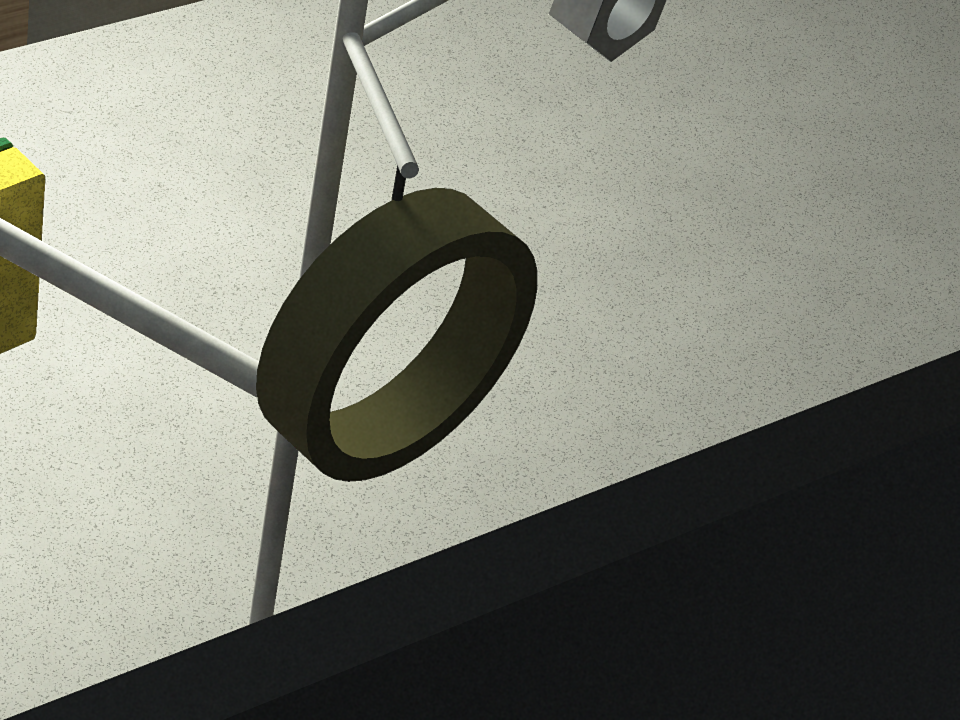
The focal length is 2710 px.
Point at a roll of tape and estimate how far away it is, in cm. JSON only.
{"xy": [359, 298], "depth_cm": 79.1}
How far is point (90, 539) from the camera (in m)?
1.27
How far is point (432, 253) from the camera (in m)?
0.80
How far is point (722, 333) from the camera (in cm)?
145.2
